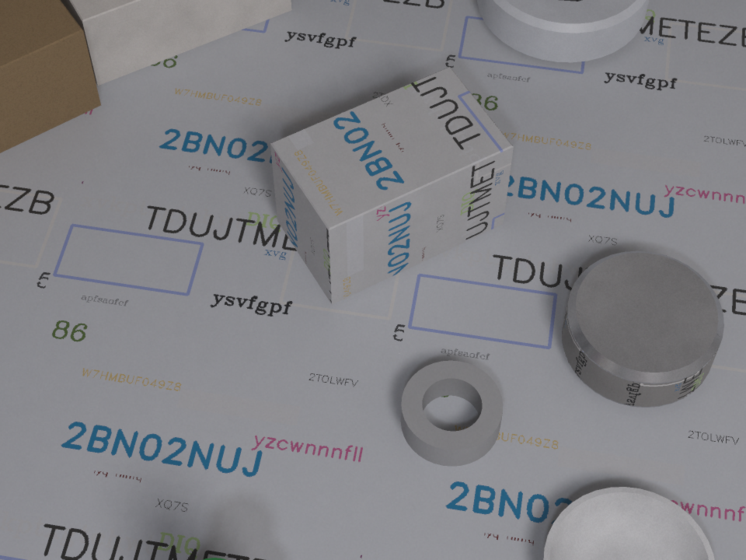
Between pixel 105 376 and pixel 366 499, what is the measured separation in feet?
0.534

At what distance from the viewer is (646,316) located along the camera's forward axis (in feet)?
2.500

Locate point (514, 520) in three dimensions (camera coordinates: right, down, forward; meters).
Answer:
(0.074, 0.125, 0.734)

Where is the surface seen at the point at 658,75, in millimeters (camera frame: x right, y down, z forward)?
(183, -132, 905)

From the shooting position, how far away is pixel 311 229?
77.7cm

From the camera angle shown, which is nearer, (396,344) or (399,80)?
(396,344)

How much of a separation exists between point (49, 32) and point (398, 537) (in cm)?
36.1

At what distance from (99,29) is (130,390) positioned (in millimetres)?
233

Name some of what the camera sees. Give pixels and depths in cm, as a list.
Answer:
- box (391, 183): 76.3 cm

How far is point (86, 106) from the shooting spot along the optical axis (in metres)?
0.882

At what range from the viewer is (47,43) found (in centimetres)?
82.7

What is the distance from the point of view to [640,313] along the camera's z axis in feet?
2.504

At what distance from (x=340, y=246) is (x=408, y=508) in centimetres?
14.4

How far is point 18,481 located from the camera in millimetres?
745

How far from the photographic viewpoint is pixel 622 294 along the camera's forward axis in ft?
2.527

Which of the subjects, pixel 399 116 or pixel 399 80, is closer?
pixel 399 116

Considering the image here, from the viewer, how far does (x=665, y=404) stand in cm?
76.6
